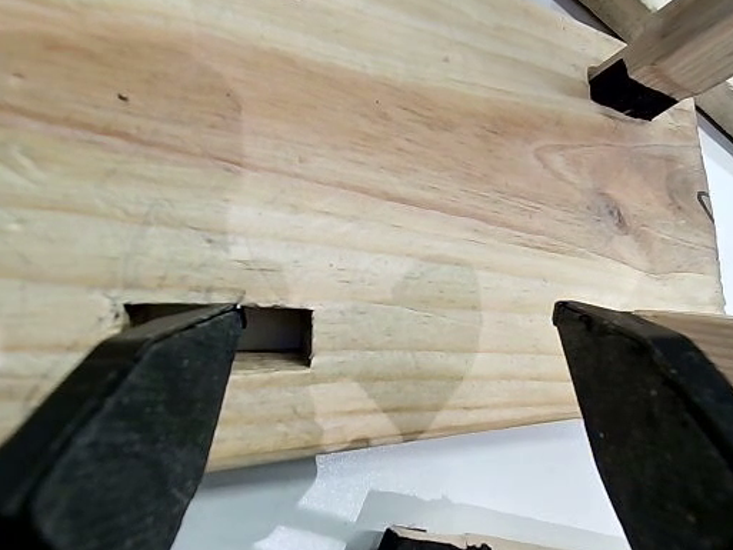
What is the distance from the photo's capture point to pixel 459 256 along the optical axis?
12.6 centimetres

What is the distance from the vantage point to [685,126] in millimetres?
184

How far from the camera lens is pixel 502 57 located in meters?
0.147

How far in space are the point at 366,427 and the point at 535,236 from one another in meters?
0.082

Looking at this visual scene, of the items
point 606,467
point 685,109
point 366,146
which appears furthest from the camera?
point 685,109

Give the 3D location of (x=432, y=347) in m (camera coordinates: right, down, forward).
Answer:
(0.018, 0.020, 0.117)

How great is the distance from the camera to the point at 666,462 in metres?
0.061

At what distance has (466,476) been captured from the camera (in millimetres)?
136

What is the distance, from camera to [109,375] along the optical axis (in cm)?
6.2

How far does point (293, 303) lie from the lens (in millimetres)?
104

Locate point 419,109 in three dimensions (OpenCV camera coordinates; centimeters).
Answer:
(1.6, -4.9, 13.0)

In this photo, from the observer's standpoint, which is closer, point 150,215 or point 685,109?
point 150,215

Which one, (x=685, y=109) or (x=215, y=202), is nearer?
(x=215, y=202)

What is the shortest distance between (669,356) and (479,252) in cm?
6.9

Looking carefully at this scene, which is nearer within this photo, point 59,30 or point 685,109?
point 59,30

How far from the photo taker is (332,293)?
108mm

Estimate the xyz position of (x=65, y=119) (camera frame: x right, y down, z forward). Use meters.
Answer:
(-0.063, -0.032, 0.094)

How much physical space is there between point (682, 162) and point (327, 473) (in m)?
0.186

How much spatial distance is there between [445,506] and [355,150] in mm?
109

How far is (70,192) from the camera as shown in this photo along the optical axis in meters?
0.092

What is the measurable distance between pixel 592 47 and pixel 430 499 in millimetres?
174

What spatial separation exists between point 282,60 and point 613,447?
115 millimetres

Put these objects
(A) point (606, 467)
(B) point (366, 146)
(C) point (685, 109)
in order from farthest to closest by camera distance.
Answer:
(C) point (685, 109) > (B) point (366, 146) > (A) point (606, 467)
